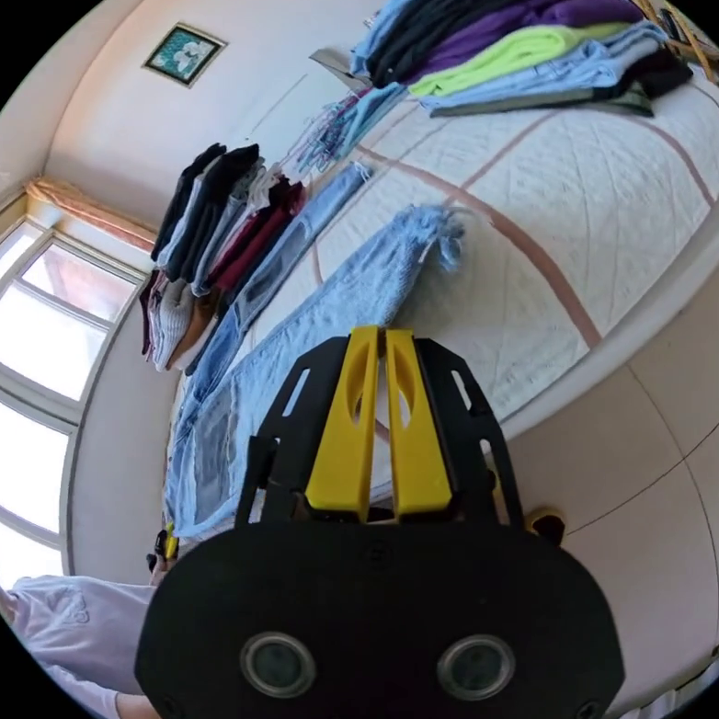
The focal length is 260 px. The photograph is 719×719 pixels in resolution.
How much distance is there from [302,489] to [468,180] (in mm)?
303

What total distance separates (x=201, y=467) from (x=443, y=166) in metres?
0.72

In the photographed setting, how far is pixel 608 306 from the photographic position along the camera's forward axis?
0.14m

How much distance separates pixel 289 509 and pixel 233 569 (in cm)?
2.1

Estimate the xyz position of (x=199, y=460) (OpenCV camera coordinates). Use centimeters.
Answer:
(-39.8, 24.0, 54.0)

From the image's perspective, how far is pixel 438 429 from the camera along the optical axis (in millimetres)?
74

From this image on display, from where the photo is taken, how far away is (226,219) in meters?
0.54

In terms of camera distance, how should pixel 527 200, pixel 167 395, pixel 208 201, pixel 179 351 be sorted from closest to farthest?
pixel 527 200 < pixel 208 201 < pixel 179 351 < pixel 167 395

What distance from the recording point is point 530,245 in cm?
16.3

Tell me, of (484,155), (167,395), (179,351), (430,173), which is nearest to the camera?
(484,155)

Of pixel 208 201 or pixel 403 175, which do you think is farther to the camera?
pixel 208 201

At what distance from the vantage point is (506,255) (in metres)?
0.18

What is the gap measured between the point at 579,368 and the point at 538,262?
0.321ft

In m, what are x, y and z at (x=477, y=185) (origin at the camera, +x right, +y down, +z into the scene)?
(0.115, -0.178, 0.209)

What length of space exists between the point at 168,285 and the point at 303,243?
2.180 ft

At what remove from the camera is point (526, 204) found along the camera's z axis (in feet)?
0.54

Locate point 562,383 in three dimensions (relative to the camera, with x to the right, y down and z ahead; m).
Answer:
(0.176, 0.021, 0.180)

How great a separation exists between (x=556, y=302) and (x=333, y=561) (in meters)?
0.21

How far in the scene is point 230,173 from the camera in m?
0.49

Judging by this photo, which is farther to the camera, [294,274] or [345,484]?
[294,274]

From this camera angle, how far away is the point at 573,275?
0.14 meters

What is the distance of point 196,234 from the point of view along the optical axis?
55.6 cm

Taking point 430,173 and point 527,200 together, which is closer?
point 527,200
